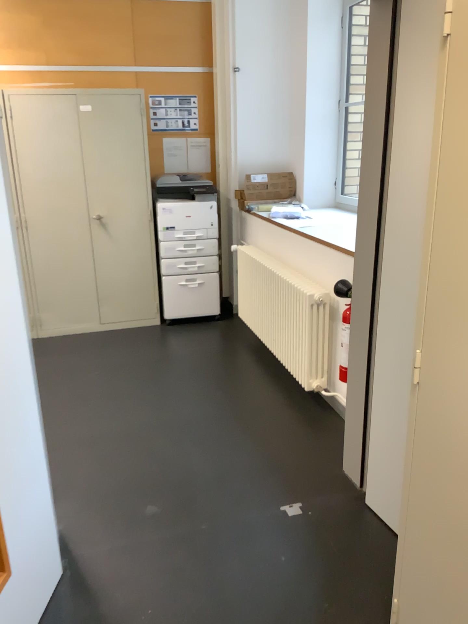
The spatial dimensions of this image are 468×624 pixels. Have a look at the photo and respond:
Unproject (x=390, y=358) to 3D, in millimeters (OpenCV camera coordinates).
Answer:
(582, 197, 1938)

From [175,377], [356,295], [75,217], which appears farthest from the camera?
[75,217]

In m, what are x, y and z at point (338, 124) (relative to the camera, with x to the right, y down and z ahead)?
(0.87, -1.48, 4.29)

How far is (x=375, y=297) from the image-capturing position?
204cm

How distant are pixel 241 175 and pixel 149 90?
106cm

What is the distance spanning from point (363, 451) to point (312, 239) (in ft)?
4.59

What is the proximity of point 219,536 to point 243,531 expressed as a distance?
100mm

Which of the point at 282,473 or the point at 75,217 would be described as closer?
the point at 282,473

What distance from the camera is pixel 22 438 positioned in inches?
62.6

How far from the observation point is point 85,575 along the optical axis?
6.25 feet

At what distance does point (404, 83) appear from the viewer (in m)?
1.72

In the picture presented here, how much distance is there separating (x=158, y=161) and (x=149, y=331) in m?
1.51

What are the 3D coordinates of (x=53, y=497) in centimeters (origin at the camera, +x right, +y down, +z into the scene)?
(-79, 85, 231)

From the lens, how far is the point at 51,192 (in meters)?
4.03

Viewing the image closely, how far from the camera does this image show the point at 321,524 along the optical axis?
2.13 metres

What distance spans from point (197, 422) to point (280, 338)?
2.65 ft

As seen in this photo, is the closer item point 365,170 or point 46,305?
point 365,170

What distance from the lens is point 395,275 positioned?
1820mm

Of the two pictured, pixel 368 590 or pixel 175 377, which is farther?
pixel 175 377

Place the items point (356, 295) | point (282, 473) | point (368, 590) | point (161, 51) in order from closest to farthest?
point (368, 590), point (356, 295), point (282, 473), point (161, 51)

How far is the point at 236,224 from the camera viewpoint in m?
4.59

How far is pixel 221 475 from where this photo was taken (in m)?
2.47

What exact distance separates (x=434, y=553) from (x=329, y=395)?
1.62 meters
